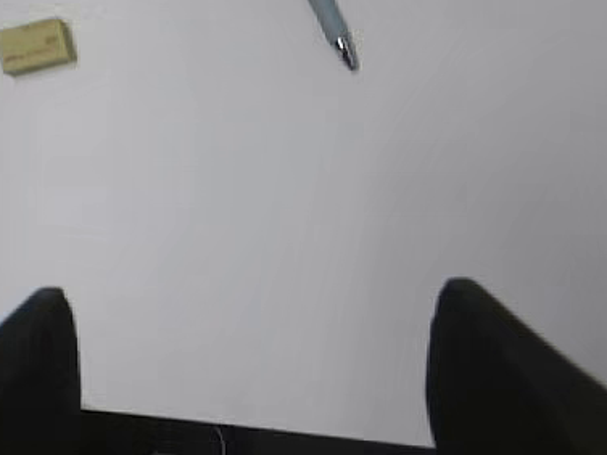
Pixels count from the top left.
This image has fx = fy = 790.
Find out if the surface at 292,145 is farther than 90 centimetres from the camera
[1] Yes [2] No
2
Find out if the surface at 71,182 is farther than 20 centimetres from the camera
[1] Yes [2] No
1
Find out if the surface at 140,137 is farther than 16 centimetres from the camera
[1] Yes [2] No
1
Find out if the surface at 424,285 is farther than 20 centimetres from the camera
[1] No [2] Yes
2
Find out if the surface at 530,5 is farther than 20 centimetres from the camera
[1] No [2] Yes
2
Find out if the surface at 142,65 is farther than 89 centimetres from the camera
[1] Yes [2] No
2
